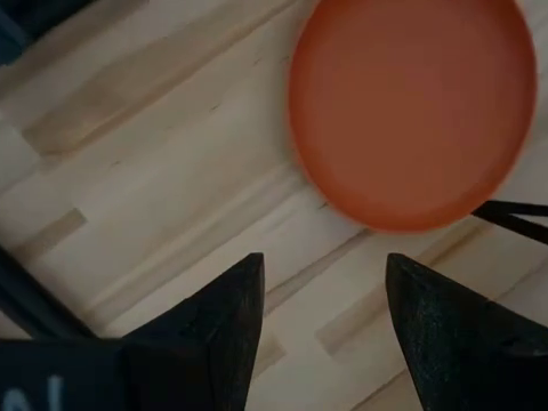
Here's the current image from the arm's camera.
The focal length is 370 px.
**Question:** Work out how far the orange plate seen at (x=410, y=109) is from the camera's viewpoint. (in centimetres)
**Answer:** 27.8 centimetres.

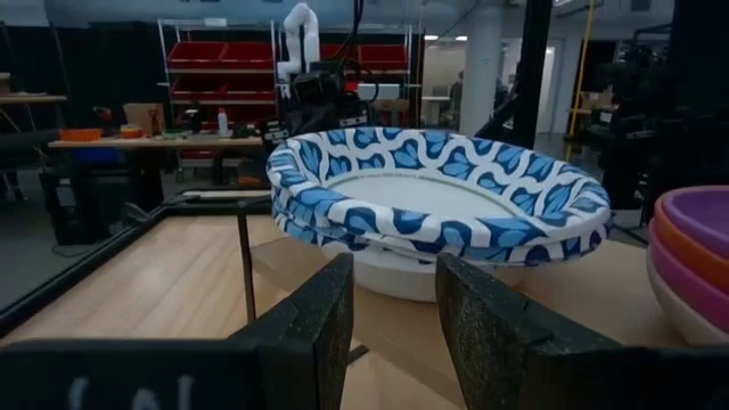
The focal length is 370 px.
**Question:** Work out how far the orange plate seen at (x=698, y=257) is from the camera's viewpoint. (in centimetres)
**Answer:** 12.0 centimetres.

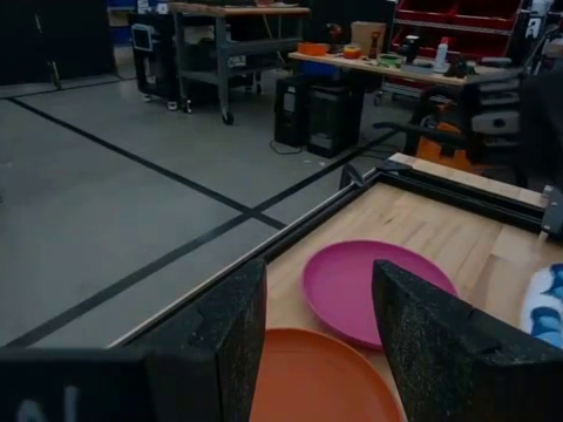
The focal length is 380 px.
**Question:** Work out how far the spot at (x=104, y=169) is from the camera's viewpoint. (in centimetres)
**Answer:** 278.4 centimetres.

